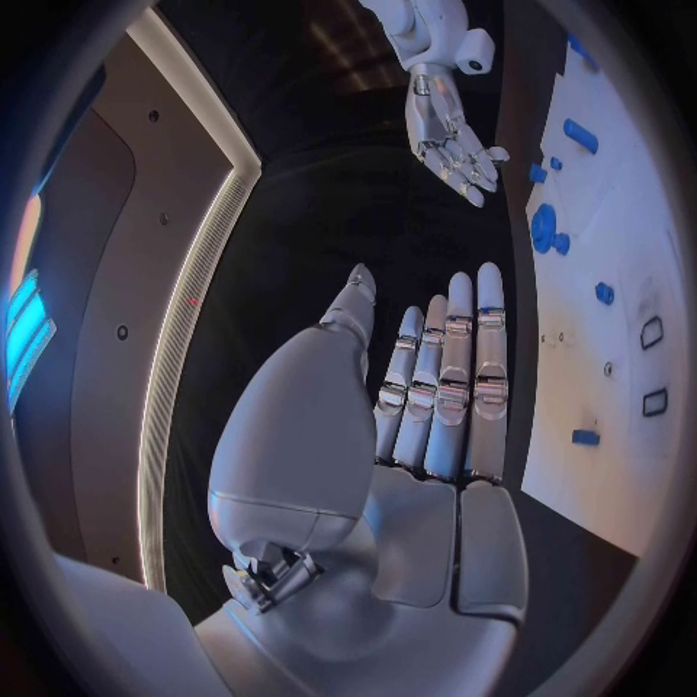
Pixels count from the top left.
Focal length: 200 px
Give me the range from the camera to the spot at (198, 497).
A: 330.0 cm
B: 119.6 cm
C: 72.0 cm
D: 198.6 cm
C
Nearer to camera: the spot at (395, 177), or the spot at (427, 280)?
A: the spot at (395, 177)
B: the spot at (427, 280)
B
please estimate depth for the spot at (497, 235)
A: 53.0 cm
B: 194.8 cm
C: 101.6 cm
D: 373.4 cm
A
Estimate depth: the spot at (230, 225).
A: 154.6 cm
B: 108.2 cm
B
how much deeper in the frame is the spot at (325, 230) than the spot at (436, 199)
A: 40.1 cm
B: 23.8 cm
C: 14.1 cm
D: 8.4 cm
C
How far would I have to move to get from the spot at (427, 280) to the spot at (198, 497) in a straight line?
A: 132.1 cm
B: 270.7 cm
A
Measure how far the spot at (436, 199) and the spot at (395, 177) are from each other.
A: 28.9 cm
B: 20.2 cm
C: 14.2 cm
B
